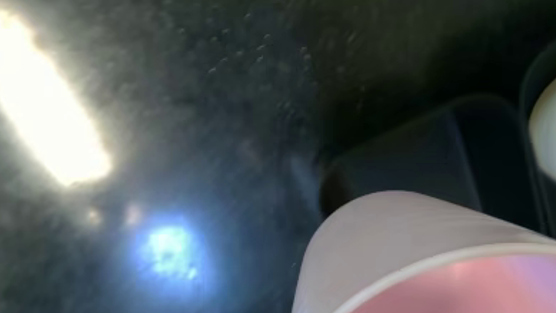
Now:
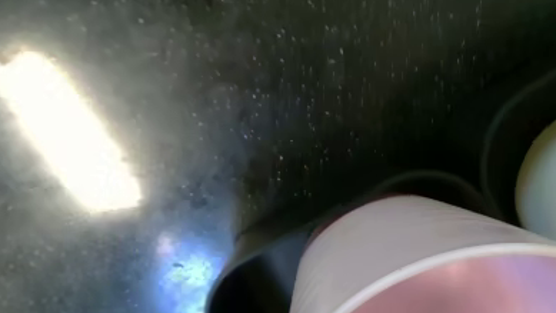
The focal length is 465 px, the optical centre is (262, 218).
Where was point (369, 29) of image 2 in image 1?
[434, 3]
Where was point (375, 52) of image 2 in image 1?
[436, 21]
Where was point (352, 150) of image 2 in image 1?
[410, 97]
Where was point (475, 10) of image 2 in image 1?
out of view
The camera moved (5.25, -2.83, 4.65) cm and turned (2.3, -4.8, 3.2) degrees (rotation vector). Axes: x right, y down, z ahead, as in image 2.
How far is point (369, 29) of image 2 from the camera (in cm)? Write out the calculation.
In image 1: (434, 3)
Lens distortion: small
Without the rotation = (434, 3) rotated by (-2.3, 4.8, -3.2) degrees = (464, 8)
Disparity in x = 464 − 369 = 95 px
Pixels from centre = 464 − 262 = 202 px
Depth = (focal length × move right − pixels from centre × move ahead) / disparity = (465 × 5.25 − 202 × 4.65) / 95 = (2441.25 − 939.3) / 95 = 1501.95 / 95 = 15.8 cm
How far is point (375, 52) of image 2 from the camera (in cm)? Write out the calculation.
In image 1: (436, 21)
Lens distortion: small
Without the rotation = (436, 21) rotated by (-2.3, 4.8, -3.2) degrees = (467, 26)
Disparity in x = 467 − 375 = 92 px
Pixels from centre = 467 − 262 = 205 px
Depth = (focal length × move right − pixels from centre × move ahead) / disparity = (465 × 5.25 − 205 × 4.65) / 92 = (2441.25 − 953.25) / 92 = 1488 / 92 = 16.2 cm
